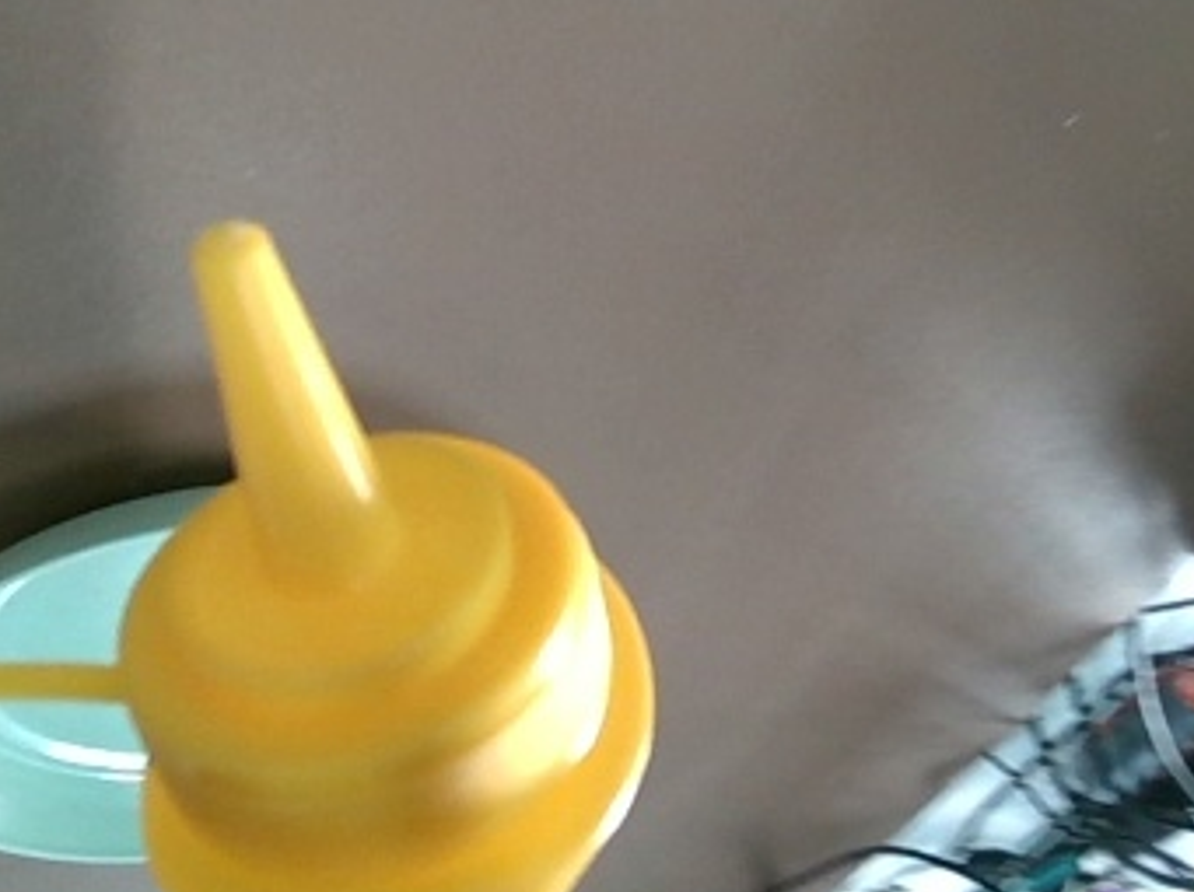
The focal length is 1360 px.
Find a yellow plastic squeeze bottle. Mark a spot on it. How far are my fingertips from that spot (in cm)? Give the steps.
Where the fingertips would meet: at (472, 882), depth ≈ 16.4 cm
Yellow plastic squeeze bottle: at (379, 655), depth ≈ 10.1 cm
Ahead = object depth − fingertip depth = 10.1 − 16.4 = -6.3 cm
Right of the fingertips ≈ -0.3 cm
Down from the fingertips ≈ -4.0 cm
Straight-line distance = √(ahead² + right² + down²) = √((-6.3)² + (-0.3)² + (-4.0)²) = 7.5 cm
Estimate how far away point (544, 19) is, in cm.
29.2
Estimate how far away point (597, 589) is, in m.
0.113
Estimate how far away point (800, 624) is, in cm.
54.1
